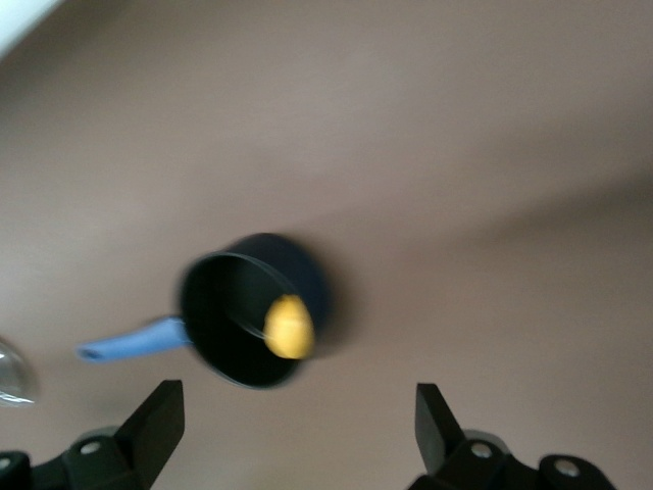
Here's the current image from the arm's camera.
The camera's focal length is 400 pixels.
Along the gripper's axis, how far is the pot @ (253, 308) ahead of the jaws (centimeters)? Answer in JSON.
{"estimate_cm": 34.9}
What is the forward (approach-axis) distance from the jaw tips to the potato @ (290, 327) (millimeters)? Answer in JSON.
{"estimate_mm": 275}
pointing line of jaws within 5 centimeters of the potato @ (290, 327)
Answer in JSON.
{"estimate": false}
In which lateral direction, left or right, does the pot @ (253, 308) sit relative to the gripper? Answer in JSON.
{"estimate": "left"}
